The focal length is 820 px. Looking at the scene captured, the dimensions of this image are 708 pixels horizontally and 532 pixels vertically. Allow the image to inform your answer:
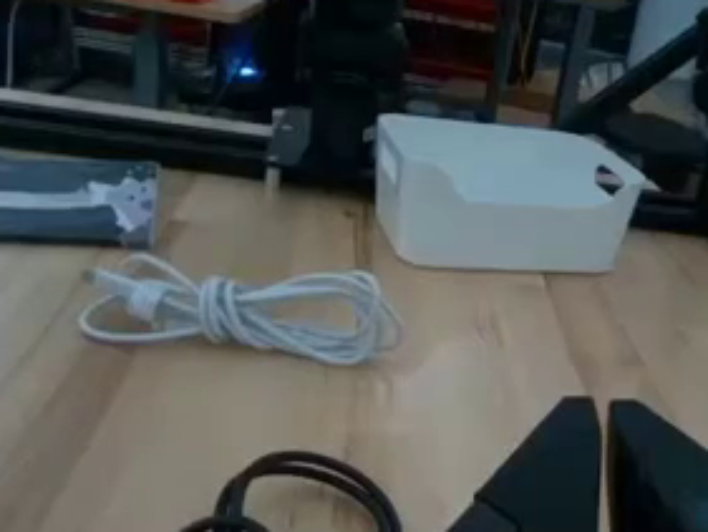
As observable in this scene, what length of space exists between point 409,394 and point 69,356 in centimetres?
17.2

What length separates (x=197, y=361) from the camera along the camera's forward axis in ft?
1.500

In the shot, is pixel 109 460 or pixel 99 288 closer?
pixel 109 460

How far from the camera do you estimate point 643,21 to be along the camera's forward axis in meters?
4.652

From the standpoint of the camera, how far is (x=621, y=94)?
2.294 feet

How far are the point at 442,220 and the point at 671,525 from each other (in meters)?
0.533

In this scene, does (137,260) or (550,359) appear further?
(137,260)

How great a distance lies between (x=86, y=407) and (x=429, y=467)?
6.37 inches

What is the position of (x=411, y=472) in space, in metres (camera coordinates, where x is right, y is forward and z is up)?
(0.027, 0.380, -0.096)

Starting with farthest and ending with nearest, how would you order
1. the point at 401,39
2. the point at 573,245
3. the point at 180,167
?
the point at 180,167 → the point at 401,39 → the point at 573,245

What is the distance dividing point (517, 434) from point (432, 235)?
0.222 meters

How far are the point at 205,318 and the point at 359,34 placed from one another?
0.315 metres

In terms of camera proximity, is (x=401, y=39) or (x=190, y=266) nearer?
(x=190, y=266)

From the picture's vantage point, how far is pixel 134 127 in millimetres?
798

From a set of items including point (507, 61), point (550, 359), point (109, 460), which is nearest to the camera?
point (109, 460)

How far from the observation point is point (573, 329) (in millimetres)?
538

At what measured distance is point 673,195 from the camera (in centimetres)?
78.4

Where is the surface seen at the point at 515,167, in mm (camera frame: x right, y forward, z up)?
(138, 693, 84)

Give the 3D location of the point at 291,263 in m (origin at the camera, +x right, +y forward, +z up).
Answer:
(-0.040, 0.590, 0.001)

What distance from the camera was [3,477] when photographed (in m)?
0.362

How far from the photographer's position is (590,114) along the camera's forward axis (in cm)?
70.8

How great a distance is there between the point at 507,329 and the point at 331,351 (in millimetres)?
124

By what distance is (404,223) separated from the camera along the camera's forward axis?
599mm
